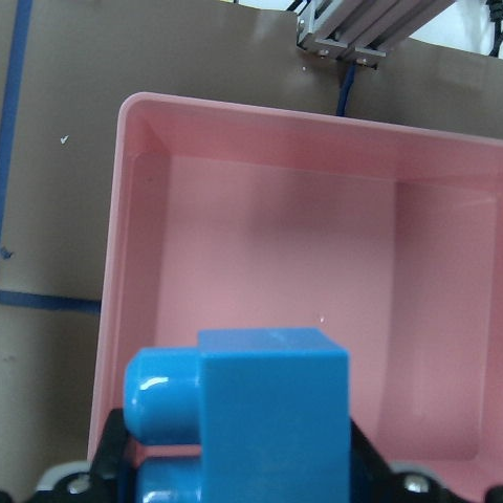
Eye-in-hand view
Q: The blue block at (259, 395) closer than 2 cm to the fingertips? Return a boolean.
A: false
